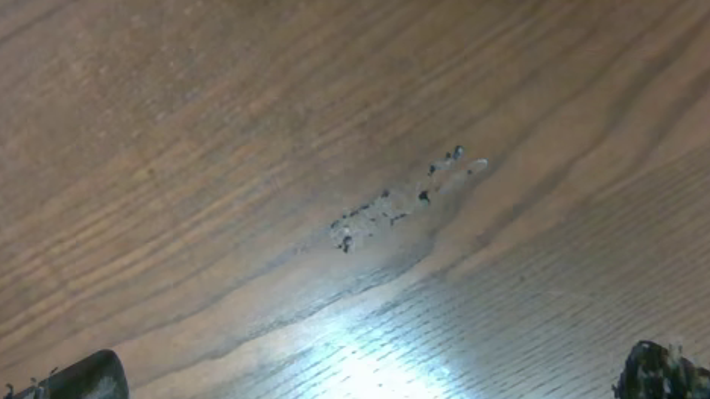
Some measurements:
Q1. Give me the depth of the spot at pixel 524,393. No need to be exact. Write numbers in words.
A1. twenty-five centimetres

Q2. Give me the depth of the spot at pixel 258,113. No need to be exact. Write numbers in words.
A2. twenty-three centimetres

Q3. Give me the depth of the spot at pixel 31,208. No need to be exact. Write numbers in words.
A3. twenty-four centimetres

Q4. Give me the depth of the spot at pixel 340,114. No need to be exact. Write numbers in words.
A4. twenty-three centimetres

Q5. Give me the depth of the spot at pixel 508,14. No need to be exact. Write numbers in words.
A5. twenty-two centimetres

Q6. Give me the depth of the spot at pixel 43,181. No need to be exact. Write numbers in words.
A6. twenty-four centimetres

Q7. Guess how far the spot at pixel 678,336 is from the lens. No need to be exact. Write numbers in words.
A7. twenty-four centimetres

Q8. Calculate the distance from the spot at pixel 340,114 to the spot at pixel 508,14. No need to be exact. Write numbers in words.
A8. nine centimetres

